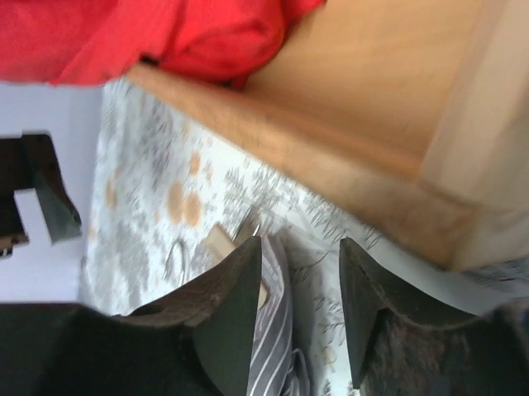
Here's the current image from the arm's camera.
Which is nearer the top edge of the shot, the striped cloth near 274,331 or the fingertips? the fingertips
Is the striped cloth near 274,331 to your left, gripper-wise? yes
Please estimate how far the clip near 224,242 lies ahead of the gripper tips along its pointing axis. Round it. 6 centimetres
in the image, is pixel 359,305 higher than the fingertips no
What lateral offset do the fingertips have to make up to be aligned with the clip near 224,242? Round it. left by 5 centimetres
